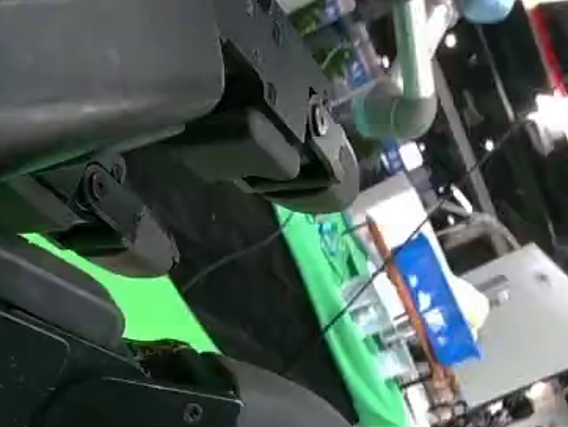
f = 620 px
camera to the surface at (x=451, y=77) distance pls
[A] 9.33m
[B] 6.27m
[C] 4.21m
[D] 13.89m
[B]

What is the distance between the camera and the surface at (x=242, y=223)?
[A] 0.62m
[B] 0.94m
[B]

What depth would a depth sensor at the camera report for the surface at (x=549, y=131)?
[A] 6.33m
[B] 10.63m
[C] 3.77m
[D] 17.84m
[A]

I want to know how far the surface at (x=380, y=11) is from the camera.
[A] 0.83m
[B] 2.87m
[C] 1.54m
[A]

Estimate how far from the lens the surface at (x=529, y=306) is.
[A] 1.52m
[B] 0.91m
[A]

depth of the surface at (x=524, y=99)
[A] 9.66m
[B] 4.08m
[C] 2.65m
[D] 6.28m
[D]

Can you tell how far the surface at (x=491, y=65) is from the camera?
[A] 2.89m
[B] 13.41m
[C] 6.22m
[C]

